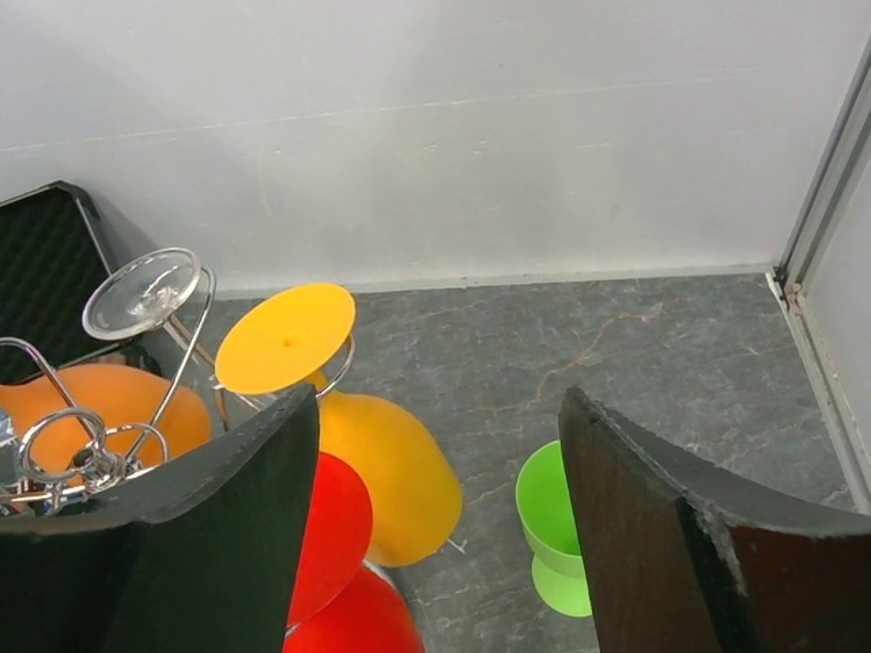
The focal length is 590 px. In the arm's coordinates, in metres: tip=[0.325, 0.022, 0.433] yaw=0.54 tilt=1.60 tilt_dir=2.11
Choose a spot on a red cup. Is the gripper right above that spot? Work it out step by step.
Red cup: at (338, 533)
Going straight down, the gripper lands: below the image
Gap right in the image ≈ -0.052 m
Gap up in the image ≈ 0.000 m
Image right, in the arm's axes = (cos(yaw), sin(yaw)) = (cos(0.54), sin(0.54)) = (0.858, 0.514)
Image up, in the arm's axes = (-sin(yaw), cos(yaw)) = (-0.514, 0.858)
Move = gap right × image right + gap up × image up = -0.052 × (0.858, 0.514) + 0.000 × (-0.514, 0.858) = (-0.045, -0.027) m
New position = tip + move = (0.325, 0.022) + (-0.045, -0.027) = (0.280, -0.005) m
Distance to move = √((-0.045)² + (-0.027)²) = 0.052 m
Lined up (within 0.02 m)? 0.052 ≥ 0.02, so no
